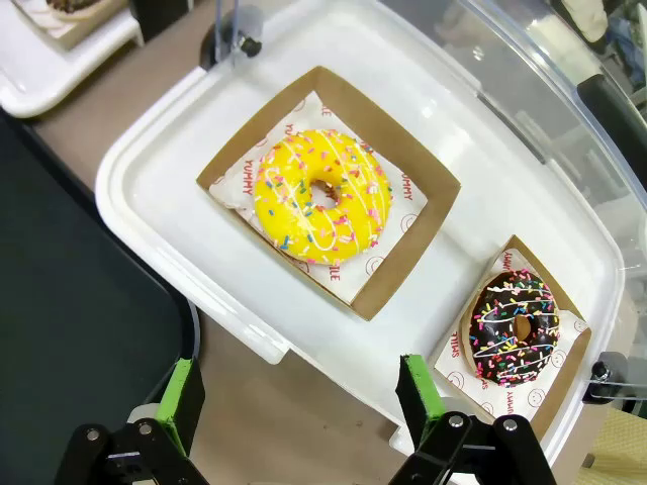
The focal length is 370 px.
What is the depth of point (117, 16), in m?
0.25
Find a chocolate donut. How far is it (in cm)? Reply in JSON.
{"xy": [516, 300], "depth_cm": 24.7}
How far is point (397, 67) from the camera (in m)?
0.31
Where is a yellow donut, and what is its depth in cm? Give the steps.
Pixel: (317, 234)
Opposite edges: (289, 137), (353, 255)
Apparent size = √((353 - 289)² + (255 - 137)²) = 134 px
Physical size ≈ 8.8 cm
Distance from the camera = focal length · physical size / apparent size = 370 · 8.8 / 134 = 24.3 cm
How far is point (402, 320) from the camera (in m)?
0.27
